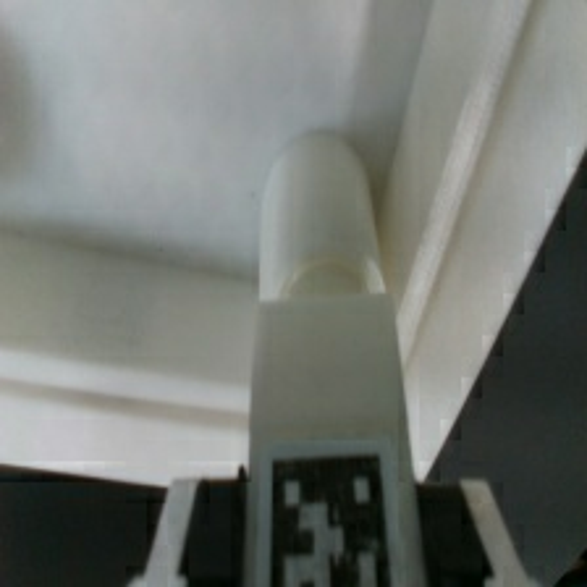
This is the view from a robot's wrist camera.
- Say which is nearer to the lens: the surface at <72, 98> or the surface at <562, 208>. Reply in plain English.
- Depth-wise, of the surface at <72, 98> and the surface at <562, 208>, the nearer is the surface at <72, 98>.
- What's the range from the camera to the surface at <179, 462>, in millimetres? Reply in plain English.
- The surface at <179, 462> has a depth from the camera of 130 mm.
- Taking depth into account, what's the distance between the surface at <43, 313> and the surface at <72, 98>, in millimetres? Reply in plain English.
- Going straight from the surface at <43, 313> to the surface at <72, 98> covers 34 mm.
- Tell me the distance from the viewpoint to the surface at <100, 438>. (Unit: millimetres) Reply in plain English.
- The surface at <100, 438> appears at a camera distance of 124 mm.
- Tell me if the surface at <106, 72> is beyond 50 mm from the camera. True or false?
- true
